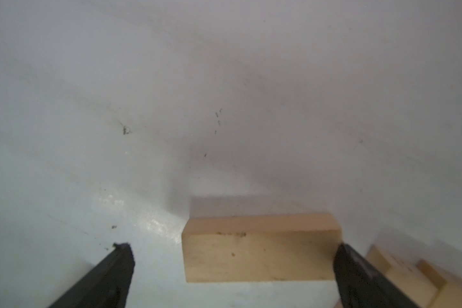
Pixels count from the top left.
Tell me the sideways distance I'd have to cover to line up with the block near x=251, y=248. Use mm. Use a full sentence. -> For the fingers to line up with the block near x=251, y=248, the hand should shift 10 mm to the right.
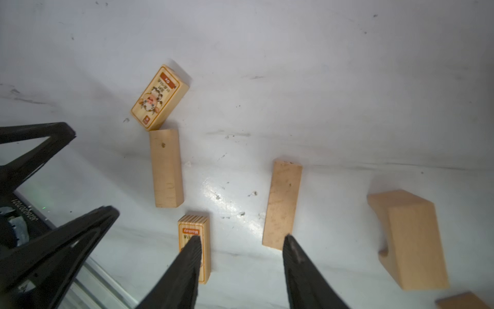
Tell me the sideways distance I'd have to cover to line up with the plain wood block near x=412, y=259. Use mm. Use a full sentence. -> For the fingers to line up with the plain wood block near x=412, y=259, the hand should shift 124 mm to the right.
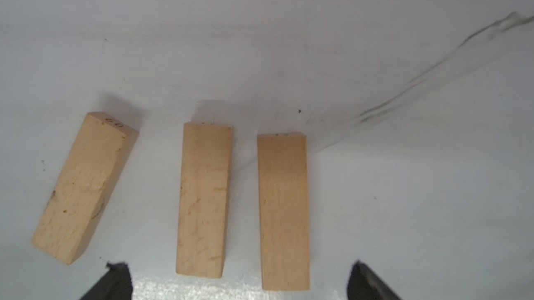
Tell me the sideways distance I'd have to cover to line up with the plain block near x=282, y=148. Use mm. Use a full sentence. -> For the fingers to line up with the plain block near x=282, y=148, the hand should shift 24 mm to the right.
